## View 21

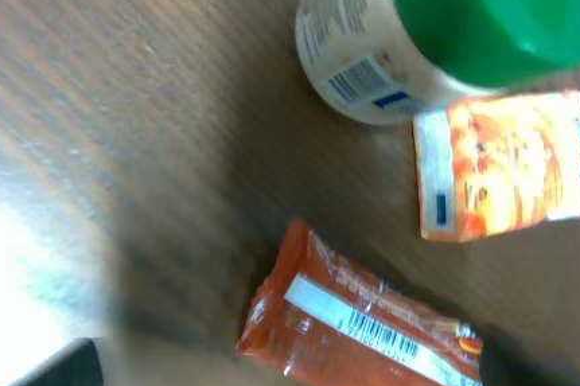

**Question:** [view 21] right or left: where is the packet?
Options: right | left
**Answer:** right

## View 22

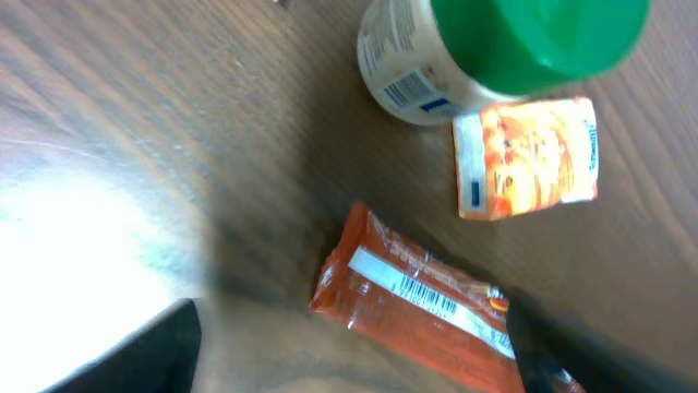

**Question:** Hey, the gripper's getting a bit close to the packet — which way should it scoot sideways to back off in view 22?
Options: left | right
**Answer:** left

